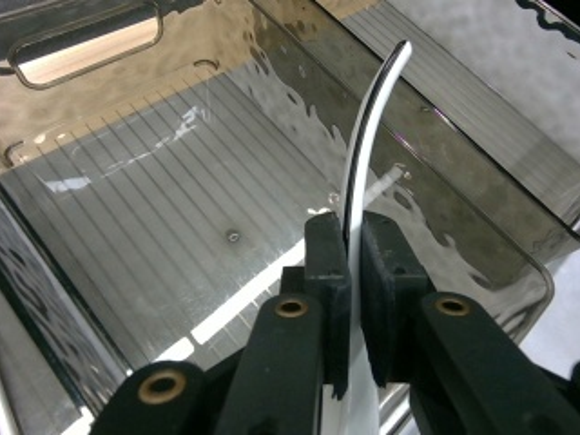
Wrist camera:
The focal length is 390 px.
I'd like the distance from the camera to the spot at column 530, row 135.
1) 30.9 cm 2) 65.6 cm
1) 30.9 cm
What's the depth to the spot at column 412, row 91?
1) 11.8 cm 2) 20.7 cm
2) 20.7 cm
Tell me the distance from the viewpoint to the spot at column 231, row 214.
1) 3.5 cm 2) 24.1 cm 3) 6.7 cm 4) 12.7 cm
2) 24.1 cm
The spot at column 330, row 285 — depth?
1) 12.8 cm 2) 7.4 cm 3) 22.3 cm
2) 7.4 cm
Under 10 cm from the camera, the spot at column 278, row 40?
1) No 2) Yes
1) No
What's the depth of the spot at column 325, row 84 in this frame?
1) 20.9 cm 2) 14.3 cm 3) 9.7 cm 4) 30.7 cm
1) 20.9 cm
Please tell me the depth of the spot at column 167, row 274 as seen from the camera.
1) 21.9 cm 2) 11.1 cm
1) 21.9 cm
